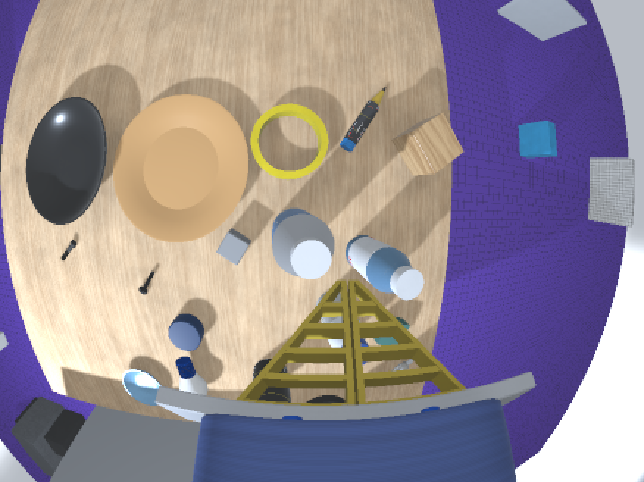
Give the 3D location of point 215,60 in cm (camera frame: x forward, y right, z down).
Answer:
(28.2, -14.3, -24.3)

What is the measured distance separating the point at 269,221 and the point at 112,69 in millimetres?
345

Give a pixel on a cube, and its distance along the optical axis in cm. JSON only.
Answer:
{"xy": [234, 246], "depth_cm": 30.5}

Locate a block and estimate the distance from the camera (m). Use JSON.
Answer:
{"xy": [428, 146], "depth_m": 0.296}

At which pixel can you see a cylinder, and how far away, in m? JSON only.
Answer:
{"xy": [185, 332], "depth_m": 0.318}

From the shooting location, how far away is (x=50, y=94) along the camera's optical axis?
224 millimetres

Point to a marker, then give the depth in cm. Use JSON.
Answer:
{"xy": [362, 122], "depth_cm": 31.7}

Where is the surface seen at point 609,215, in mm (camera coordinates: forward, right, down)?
(1330, 2497, -194)

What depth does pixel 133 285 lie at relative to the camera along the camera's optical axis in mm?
317

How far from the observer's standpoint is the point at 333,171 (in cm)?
34.1

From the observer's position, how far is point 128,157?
0.27 m

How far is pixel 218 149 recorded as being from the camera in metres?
0.30

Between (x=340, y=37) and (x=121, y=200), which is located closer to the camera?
(x=121, y=200)

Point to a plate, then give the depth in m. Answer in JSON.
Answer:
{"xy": [181, 168], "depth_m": 0.300}

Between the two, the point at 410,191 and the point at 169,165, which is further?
the point at 410,191

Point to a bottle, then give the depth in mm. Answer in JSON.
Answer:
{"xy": [308, 250], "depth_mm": 194}

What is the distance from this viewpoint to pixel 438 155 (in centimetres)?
30.1

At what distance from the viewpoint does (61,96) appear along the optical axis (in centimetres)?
23.2

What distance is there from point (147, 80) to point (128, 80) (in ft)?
0.11

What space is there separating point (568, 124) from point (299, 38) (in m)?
2.38

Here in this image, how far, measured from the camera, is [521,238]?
1.39 meters

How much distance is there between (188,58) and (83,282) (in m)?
0.38
